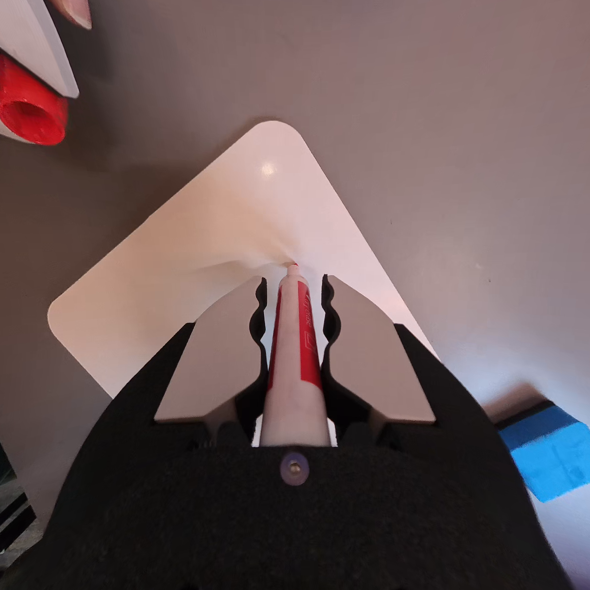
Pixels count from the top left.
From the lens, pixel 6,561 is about 1.05 metres away.
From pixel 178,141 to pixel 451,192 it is 0.17 metres.
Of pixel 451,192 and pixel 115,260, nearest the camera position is pixel 451,192.
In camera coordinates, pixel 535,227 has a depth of 0.15 metres.
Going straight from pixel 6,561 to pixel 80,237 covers 1.82 metres.
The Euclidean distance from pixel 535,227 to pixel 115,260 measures 0.27 metres.
